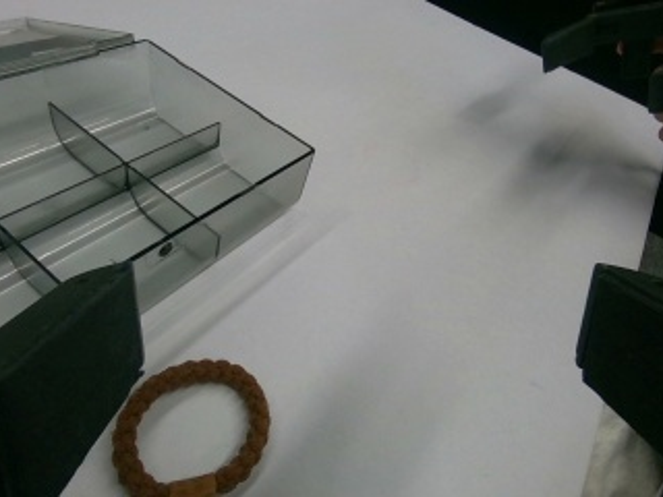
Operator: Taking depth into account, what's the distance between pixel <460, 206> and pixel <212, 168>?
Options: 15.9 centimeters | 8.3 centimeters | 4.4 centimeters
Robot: 15.9 centimeters
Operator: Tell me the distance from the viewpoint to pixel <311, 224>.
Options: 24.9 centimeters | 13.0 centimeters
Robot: 24.9 centimeters
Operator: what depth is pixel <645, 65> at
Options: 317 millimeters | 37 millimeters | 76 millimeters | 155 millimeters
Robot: 317 millimeters
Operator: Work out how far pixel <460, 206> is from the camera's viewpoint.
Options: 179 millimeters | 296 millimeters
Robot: 296 millimeters
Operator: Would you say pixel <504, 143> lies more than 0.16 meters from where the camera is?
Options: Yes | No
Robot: Yes
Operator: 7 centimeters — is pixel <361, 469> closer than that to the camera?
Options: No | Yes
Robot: No
